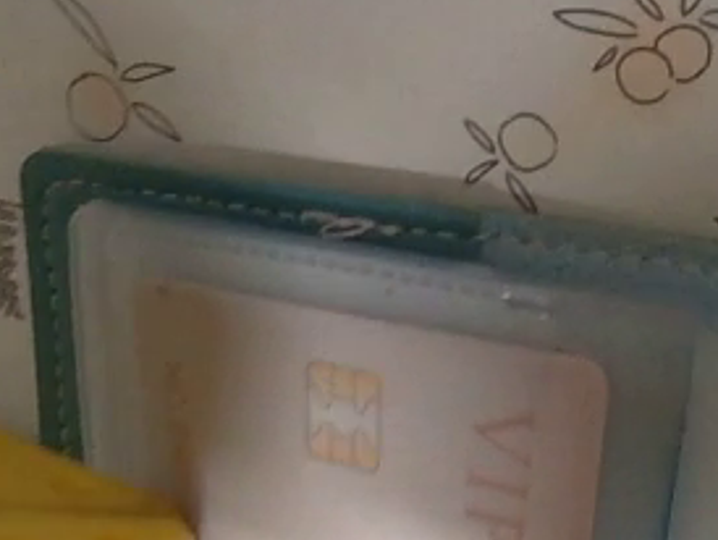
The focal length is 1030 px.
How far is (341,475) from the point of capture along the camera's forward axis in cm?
10.8

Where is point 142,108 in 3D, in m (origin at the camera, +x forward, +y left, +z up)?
(0.121, 0.024, 0.018)

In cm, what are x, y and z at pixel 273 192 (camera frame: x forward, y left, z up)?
(11.3, 0.9, 0.8)

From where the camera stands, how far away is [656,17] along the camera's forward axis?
0.092m

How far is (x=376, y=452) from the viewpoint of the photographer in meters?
0.105

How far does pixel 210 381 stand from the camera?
4.48 inches

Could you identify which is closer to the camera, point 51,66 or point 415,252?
point 415,252

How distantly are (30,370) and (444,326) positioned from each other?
0.067 m

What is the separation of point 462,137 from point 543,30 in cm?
1.3

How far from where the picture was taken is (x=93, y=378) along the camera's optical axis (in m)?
0.124

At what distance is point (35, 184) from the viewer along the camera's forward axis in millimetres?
130

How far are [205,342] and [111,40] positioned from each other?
0.036 m

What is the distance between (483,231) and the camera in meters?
0.102

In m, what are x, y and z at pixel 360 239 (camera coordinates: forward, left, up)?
(0.106, 0.000, 0.003)

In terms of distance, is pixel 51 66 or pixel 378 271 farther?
pixel 51 66

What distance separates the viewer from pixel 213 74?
0.378 feet

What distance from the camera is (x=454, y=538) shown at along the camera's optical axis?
0.337ft

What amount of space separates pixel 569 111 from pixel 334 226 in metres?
0.027

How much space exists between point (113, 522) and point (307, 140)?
0.149ft
